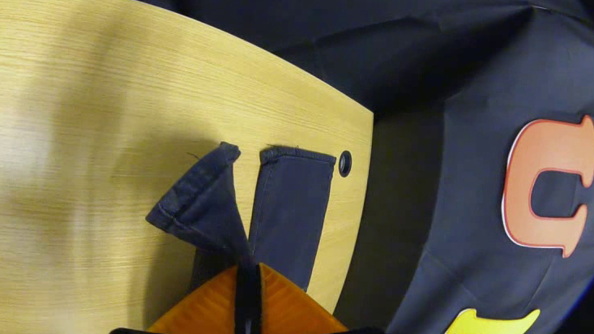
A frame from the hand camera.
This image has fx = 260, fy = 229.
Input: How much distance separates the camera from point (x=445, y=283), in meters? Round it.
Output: about 0.40 m
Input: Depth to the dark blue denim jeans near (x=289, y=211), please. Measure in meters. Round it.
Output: about 0.37 m
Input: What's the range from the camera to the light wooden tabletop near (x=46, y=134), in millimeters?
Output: about 135 mm
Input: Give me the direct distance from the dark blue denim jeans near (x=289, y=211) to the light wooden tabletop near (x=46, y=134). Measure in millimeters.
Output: about 324 mm
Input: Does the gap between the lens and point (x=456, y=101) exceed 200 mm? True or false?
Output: true
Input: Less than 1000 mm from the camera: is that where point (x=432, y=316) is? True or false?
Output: true
